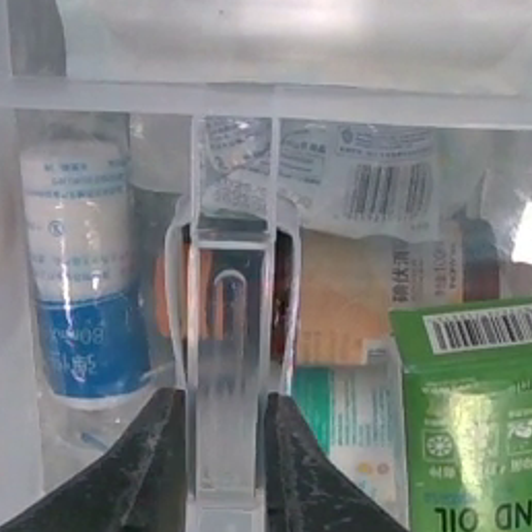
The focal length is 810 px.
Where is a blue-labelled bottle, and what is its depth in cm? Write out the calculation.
Position in the image: (85, 289)
Endpoints: (71, 142), (98, 400)
Size in pixels = √((98 - 71)² + (400 - 142)²) = 259 px
Actual size ≈ 8.0 cm
Distance from the camera = focal length × actual size / size in pixels = 810 × 8.0 / 259 = 25.0 cm
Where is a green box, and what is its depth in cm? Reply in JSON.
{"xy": [489, 434], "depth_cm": 14.6}
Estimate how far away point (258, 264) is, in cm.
13.8
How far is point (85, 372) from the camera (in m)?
0.250
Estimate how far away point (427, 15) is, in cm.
12.4
